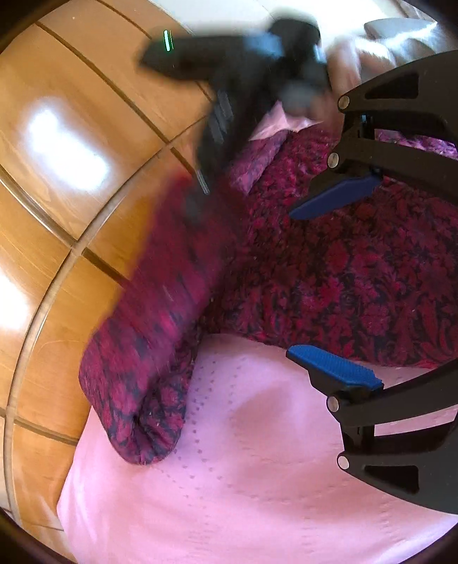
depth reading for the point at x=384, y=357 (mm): 104
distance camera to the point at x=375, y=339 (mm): 112
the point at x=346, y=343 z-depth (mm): 123
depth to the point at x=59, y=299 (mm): 296
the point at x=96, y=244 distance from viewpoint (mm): 359
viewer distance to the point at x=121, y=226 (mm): 402
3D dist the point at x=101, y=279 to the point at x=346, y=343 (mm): 412
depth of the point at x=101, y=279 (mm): 366
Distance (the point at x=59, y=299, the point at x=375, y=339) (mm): 443
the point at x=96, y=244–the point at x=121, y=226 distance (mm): 69
